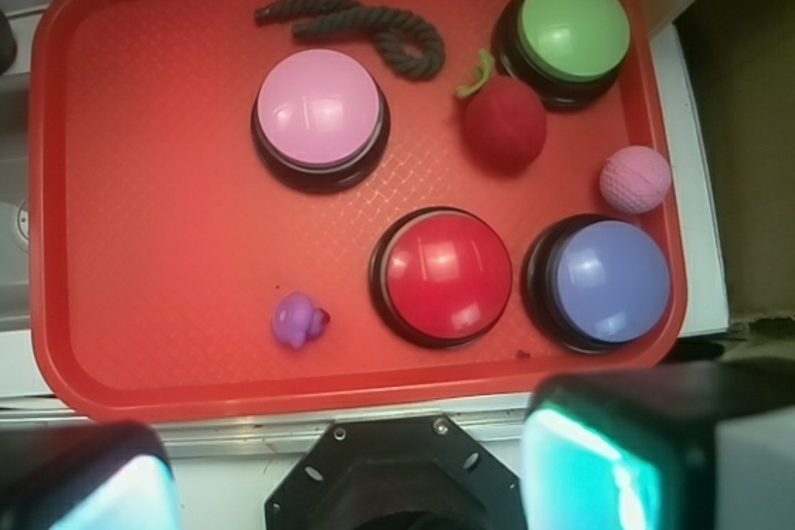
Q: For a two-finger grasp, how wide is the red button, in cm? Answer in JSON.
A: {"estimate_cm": 7.8}
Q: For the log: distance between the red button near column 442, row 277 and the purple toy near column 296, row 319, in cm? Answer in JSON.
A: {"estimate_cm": 8.6}
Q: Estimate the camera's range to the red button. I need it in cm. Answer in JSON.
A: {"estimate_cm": 26.4}
